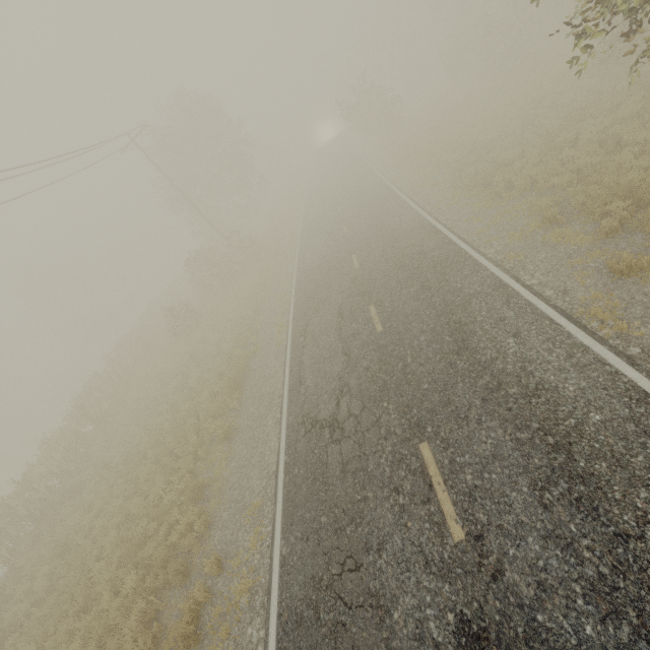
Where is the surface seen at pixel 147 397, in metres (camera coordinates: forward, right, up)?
(17.44, -9.51, -3.90)

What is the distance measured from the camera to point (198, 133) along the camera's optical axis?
103 ft

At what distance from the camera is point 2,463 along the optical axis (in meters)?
28.1

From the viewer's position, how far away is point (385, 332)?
969 cm

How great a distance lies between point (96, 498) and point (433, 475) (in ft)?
43.3

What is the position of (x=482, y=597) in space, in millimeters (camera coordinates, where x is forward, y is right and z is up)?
(4320, 2099, -3625)

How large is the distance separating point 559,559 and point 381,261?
1074 cm

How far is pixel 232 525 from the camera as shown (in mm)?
8039

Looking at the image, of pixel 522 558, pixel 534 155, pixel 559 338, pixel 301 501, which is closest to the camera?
pixel 522 558

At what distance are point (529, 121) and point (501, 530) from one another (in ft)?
58.5

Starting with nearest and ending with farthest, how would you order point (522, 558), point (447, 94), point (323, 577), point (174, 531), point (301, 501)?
point (522, 558), point (323, 577), point (301, 501), point (174, 531), point (447, 94)

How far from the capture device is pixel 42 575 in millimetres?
10789

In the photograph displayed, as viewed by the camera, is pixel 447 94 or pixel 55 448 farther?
pixel 447 94

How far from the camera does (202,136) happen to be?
31.7m

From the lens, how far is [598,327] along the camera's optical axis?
6.28 m

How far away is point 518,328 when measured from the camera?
7219 millimetres

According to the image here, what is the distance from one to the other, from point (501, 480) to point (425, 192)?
1523cm

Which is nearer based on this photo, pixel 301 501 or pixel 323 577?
pixel 323 577

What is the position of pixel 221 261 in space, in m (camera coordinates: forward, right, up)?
(26.05, -8.26, 5.09)

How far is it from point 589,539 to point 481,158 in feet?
52.9

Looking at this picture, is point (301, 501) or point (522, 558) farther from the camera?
point (301, 501)

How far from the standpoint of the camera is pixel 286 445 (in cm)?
875
